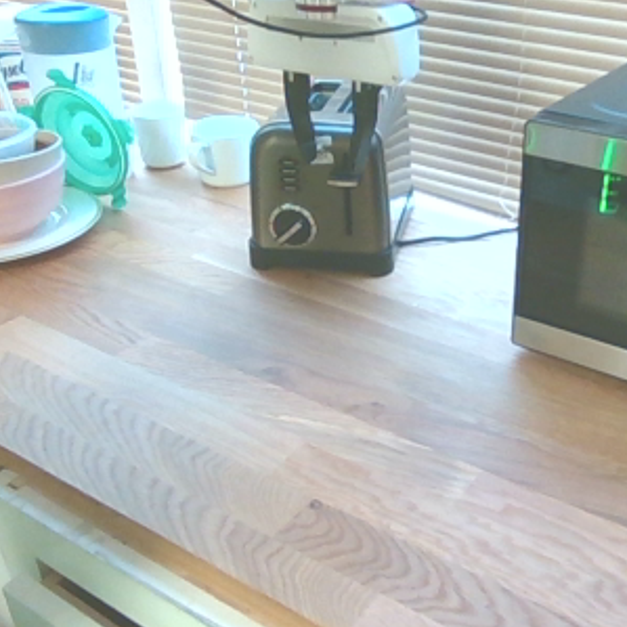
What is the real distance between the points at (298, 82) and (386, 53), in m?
0.129
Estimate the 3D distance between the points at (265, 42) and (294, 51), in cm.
4.1
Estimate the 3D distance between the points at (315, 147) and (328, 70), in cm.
10.3
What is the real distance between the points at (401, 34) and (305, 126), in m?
0.170
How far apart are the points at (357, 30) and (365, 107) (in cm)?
7.5
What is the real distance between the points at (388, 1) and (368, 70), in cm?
6.7
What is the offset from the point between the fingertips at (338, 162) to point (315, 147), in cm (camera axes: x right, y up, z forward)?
-2.7, 1.9, 1.6
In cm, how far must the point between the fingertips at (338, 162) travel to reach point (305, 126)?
5.1
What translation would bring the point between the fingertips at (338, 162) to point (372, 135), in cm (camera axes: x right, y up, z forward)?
3.9, 2.1, -4.3
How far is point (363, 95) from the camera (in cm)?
82.8
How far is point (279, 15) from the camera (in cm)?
84.5
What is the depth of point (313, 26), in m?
0.826
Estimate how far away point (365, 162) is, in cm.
86.4
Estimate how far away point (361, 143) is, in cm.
85.3
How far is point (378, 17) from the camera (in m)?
0.769
